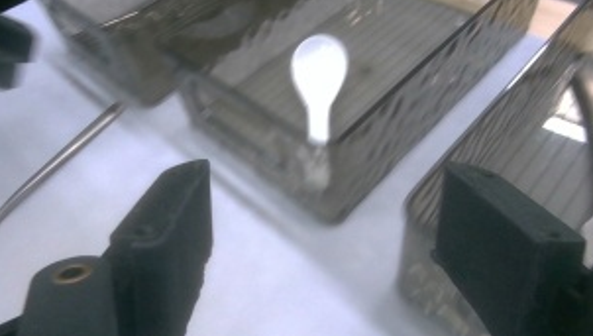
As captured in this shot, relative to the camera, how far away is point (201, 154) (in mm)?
310

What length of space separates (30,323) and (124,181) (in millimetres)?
262

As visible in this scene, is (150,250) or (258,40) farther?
(258,40)

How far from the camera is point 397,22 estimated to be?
38.3 centimetres

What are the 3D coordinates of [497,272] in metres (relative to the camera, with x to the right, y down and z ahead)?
(0.038, 0.019, 0.081)

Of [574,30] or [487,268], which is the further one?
[574,30]

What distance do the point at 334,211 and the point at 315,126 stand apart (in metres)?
0.071

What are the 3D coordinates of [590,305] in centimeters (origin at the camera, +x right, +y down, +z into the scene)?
(4.5, 2.1, 6.7)

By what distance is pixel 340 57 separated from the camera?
1.077 ft

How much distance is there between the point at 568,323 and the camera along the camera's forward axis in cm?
7.1

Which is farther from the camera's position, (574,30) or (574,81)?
(574,81)

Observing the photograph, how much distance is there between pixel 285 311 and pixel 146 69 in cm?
21.0

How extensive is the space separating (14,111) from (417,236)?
1.160 feet

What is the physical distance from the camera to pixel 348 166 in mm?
227

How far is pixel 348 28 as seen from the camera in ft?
1.262

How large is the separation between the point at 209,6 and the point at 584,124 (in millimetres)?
268

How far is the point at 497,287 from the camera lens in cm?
8.1

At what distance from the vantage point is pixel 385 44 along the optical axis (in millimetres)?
365

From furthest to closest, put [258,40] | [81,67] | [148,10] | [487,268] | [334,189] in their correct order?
[81,67]
[258,40]
[148,10]
[334,189]
[487,268]

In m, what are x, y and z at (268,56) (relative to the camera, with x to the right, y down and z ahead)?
(-0.024, -0.095, 0.361)

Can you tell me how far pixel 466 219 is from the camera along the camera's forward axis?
0.091m

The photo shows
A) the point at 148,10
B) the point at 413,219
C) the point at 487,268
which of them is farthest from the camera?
the point at 148,10

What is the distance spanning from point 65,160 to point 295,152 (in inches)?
7.86
